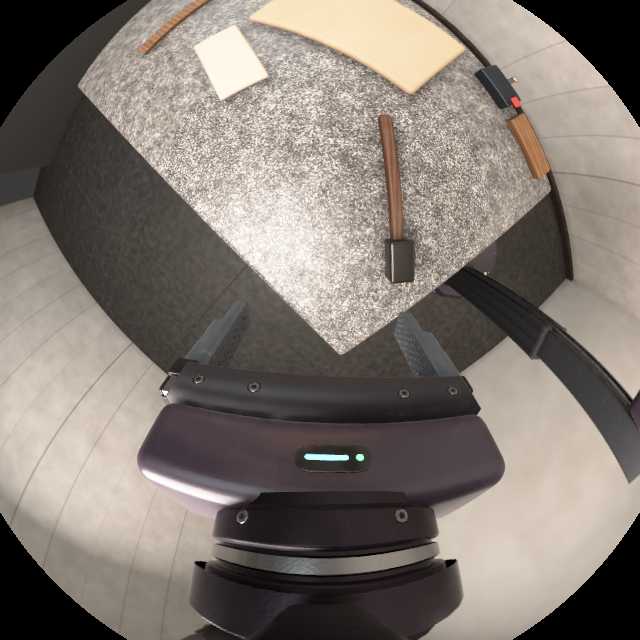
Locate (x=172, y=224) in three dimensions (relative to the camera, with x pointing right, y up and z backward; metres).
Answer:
(-0.936, 0.606, -1.125)

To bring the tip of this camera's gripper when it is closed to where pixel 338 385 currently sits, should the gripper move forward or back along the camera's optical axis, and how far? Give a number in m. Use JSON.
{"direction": "back", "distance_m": 0.091}

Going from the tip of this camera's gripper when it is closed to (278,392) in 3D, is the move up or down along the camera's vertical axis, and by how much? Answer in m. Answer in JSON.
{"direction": "down", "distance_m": 0.024}

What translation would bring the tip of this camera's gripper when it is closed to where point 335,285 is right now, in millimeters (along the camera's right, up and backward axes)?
(36, 85, -393)

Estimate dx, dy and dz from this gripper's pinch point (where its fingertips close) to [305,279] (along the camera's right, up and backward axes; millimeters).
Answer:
(-39, 99, -386)

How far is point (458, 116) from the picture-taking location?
32.1 centimetres

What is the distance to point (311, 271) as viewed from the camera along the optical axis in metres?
0.540

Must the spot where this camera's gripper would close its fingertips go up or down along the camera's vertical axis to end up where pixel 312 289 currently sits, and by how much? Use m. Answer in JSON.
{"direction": "up", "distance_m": 0.075}

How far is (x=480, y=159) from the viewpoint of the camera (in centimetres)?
37.2

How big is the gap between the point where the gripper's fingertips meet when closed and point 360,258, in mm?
399

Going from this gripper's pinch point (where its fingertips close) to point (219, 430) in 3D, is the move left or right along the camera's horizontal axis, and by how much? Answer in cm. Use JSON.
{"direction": "left", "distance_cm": 3.0}

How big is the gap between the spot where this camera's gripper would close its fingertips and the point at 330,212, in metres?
0.392

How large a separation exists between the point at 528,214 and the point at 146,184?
105.23 inches

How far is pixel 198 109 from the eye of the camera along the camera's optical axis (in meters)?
0.322

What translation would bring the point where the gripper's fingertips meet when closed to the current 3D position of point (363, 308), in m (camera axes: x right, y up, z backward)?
(0.112, 0.029, -0.423)

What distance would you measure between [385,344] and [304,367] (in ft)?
2.013

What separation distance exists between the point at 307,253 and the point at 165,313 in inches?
57.75

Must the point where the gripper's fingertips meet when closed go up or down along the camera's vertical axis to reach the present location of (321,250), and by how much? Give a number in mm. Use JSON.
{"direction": "up", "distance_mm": 163}

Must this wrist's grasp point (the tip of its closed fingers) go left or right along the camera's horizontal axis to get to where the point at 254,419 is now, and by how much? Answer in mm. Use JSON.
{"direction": "left", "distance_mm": 21}

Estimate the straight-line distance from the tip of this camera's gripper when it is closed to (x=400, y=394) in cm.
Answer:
10.1
